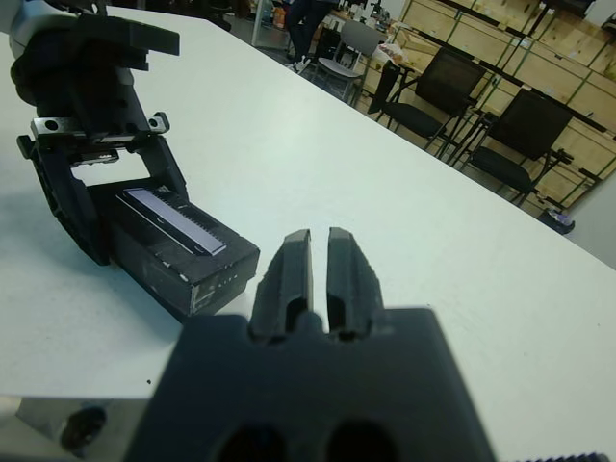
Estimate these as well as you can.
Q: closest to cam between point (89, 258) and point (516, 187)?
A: Point (89, 258).
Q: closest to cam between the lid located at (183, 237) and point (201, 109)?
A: The lid located at (183, 237).
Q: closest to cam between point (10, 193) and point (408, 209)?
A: Point (10, 193).
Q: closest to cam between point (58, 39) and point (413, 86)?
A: Point (58, 39).
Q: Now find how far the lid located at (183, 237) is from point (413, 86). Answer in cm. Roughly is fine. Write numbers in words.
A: Two hundred eighty-three centimetres.
